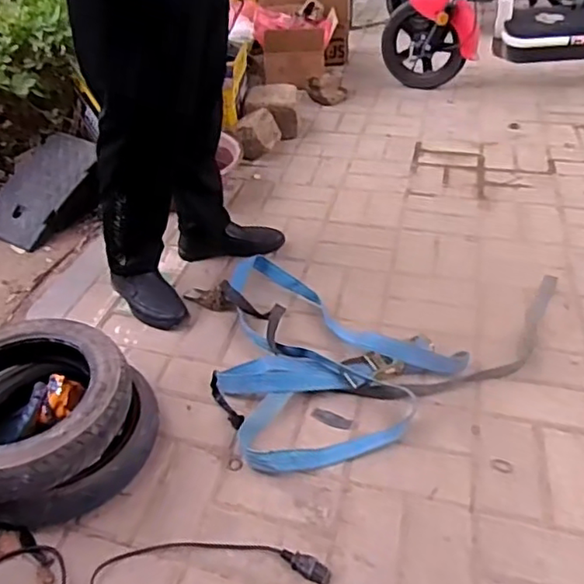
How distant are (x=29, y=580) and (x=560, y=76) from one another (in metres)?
2.395

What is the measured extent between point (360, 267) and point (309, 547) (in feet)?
2.327

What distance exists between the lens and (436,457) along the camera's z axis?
1052mm

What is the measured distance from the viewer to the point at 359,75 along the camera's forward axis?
2463 mm

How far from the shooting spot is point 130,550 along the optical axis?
91.1cm

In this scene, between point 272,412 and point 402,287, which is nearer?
point 272,412

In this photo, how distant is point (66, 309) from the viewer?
1.334 metres

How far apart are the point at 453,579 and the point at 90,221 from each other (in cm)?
124.0

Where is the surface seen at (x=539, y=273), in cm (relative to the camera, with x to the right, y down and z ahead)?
(55.9, -4.7, 144.7)

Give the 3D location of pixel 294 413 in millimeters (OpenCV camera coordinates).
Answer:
(1, 215, 1118)

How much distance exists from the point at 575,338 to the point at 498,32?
1.423m

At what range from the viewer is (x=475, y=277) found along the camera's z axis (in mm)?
1439

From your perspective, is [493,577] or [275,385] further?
[275,385]

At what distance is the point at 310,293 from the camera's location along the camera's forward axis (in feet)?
4.535

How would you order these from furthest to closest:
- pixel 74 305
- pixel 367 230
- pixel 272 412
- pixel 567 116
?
pixel 567 116
pixel 367 230
pixel 74 305
pixel 272 412

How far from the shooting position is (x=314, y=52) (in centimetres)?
215.0

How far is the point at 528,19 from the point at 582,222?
0.997 meters

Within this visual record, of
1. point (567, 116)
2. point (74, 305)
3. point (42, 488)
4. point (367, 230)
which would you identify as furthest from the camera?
point (567, 116)

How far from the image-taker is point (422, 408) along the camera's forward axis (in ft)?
3.698

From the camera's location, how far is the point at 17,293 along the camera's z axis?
4.597ft

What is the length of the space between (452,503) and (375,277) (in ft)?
1.889

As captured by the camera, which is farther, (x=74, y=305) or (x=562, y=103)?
(x=562, y=103)

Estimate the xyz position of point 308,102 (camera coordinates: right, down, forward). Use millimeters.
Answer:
(59, -698, 2191)
